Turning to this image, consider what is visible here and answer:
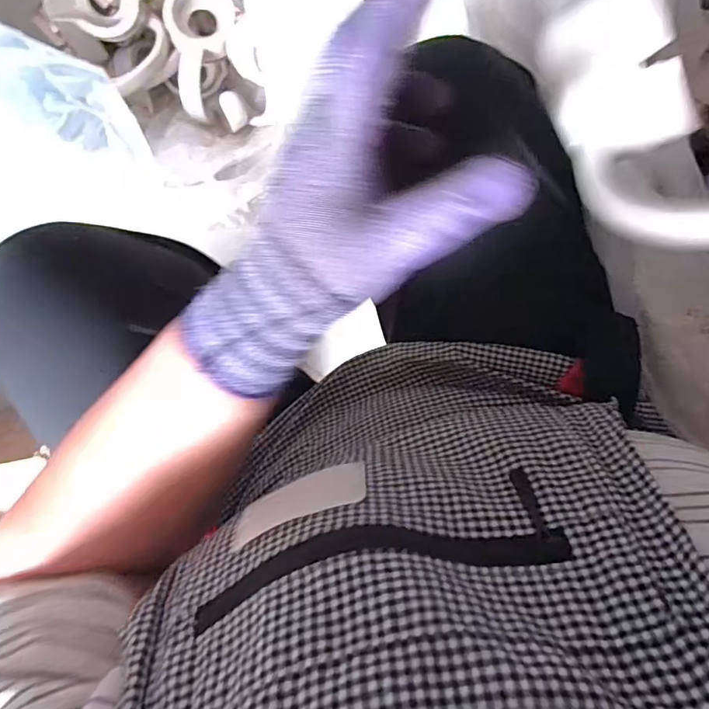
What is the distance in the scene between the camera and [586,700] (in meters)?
0.157

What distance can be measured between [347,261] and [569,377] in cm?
18.8

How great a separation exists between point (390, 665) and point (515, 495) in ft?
0.301

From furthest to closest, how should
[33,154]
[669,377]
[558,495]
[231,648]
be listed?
[33,154] > [669,377] > [558,495] > [231,648]

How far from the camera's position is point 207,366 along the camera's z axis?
0.240 metres

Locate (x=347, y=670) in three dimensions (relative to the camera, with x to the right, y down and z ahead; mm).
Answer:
(-1, 97, 169)

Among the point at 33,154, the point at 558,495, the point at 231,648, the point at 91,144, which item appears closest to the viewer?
the point at 231,648

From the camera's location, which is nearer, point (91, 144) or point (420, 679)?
point (420, 679)

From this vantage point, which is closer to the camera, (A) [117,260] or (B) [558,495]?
(B) [558,495]

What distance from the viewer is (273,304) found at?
0.223m

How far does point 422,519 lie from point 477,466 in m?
0.046

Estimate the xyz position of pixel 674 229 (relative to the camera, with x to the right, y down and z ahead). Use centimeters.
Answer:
(14.6, -5.8, 21.5)

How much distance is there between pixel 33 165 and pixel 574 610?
751mm

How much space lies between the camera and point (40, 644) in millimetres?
234

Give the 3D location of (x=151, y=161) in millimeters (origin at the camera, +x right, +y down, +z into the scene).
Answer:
(-249, -242, 600)

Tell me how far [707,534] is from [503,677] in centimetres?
9.9

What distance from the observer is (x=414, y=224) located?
19.0 centimetres

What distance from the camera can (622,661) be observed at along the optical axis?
17.1 centimetres

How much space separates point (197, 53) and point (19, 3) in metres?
0.508

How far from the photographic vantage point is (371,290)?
0.683 ft

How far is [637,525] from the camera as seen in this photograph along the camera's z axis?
20.2 centimetres

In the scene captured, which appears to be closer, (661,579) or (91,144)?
(661,579)

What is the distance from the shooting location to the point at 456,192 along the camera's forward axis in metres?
0.184
